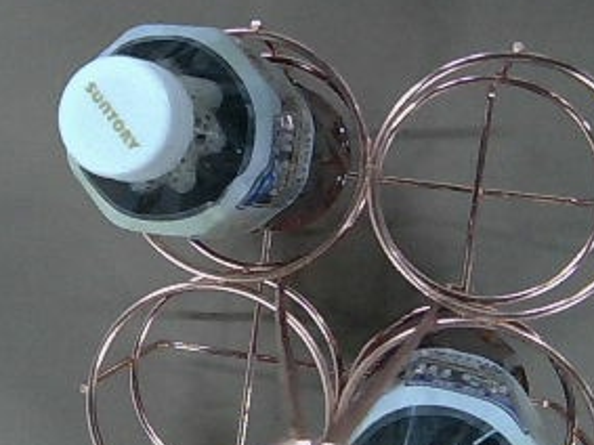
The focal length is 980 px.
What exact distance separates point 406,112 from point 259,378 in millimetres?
141

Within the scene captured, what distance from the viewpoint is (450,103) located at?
17.90 inches

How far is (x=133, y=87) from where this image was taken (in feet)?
0.90

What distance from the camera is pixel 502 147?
0.46 metres

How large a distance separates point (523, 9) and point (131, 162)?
243 millimetres

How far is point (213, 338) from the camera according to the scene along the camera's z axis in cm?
45.8

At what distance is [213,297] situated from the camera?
456 mm

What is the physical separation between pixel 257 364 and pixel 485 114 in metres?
0.16

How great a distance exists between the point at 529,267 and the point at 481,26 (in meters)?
0.11

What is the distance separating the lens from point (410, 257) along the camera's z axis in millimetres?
460

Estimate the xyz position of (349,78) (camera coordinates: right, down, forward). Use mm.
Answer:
(24, -66, 451)

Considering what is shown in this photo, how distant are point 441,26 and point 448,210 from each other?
8.4 centimetres

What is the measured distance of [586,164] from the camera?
18.15 inches

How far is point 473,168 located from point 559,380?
106 mm

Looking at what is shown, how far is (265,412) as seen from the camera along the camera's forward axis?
0.46m

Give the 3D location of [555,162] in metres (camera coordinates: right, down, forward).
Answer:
(0.116, -0.027, 0.460)

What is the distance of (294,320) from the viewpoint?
0.45 meters

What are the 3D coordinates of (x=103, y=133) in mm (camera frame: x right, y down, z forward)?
(-55, -26, 277)
